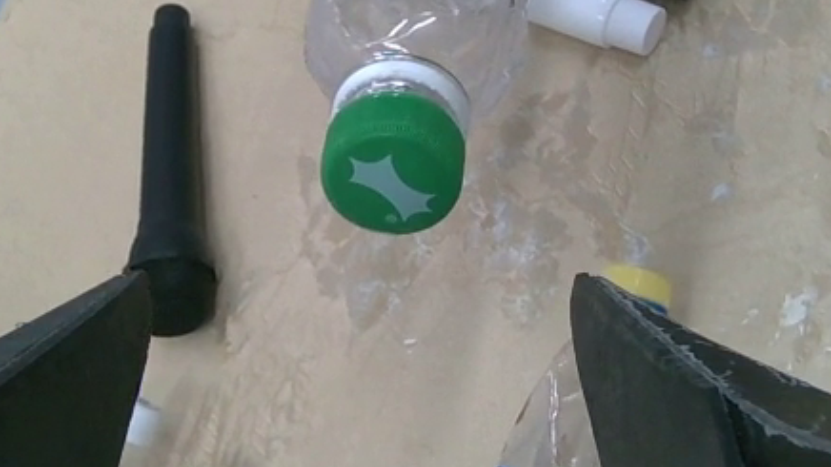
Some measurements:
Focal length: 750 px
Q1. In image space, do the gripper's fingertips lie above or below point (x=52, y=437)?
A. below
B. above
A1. B

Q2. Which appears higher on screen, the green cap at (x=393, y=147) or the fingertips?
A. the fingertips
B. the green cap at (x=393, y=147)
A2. B

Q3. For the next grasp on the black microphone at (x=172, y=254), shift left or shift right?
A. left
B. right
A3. A

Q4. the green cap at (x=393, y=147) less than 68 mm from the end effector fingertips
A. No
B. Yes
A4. B

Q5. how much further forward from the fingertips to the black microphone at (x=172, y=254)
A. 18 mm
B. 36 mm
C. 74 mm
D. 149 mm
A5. D

